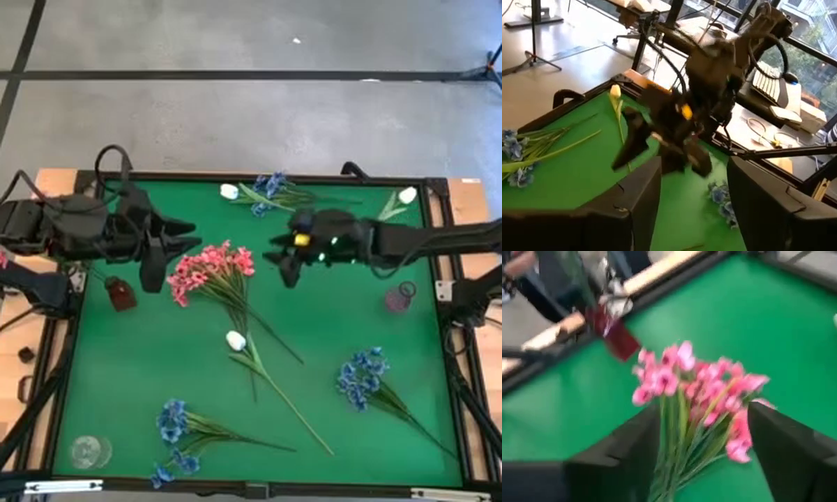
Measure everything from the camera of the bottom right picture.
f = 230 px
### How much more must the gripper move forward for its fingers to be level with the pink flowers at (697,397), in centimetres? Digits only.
16.3

